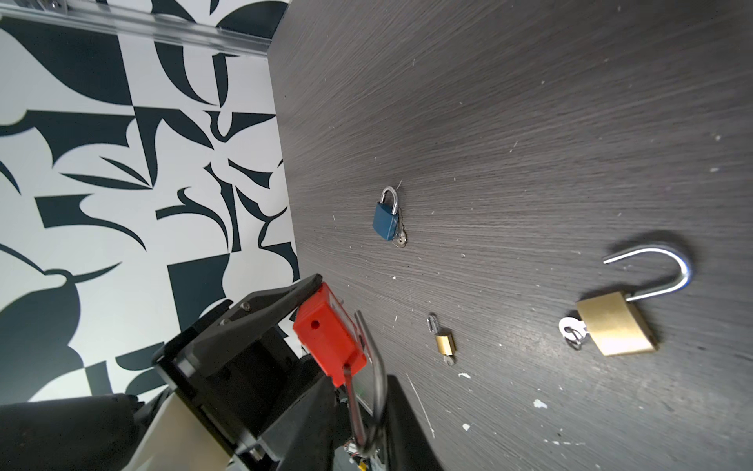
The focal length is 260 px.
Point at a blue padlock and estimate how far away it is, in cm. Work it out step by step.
Pixel: (385, 216)
Endpoints: (383, 237), (392, 187)
Size in pixels = sqrt((392 - 383)^2 + (237 - 187)^2) = 51 px
Physical size: about 6.3 cm
Distance from the camera = focal length * physical size / size in pixels = 260 * 6.3 / 51 = 32.1 cm
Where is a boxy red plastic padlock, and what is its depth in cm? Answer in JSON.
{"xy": [322, 326], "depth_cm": 13.0}
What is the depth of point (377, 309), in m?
0.418
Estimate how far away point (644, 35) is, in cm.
14.3
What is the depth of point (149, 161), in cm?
58.4
